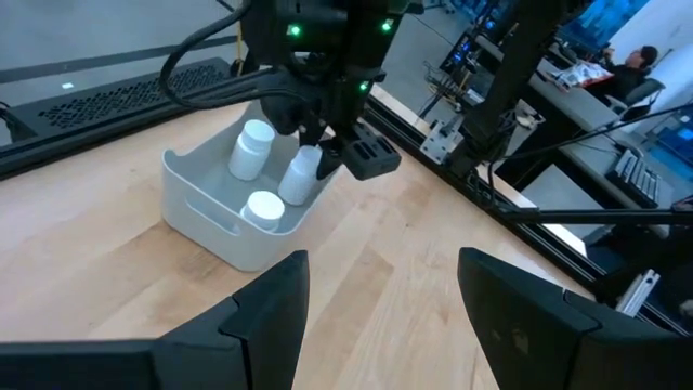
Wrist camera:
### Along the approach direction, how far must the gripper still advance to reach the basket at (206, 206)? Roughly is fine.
0.19 meters

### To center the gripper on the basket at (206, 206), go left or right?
left

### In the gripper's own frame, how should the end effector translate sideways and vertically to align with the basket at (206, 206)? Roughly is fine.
0.14 meters to the left and 0.06 meters down

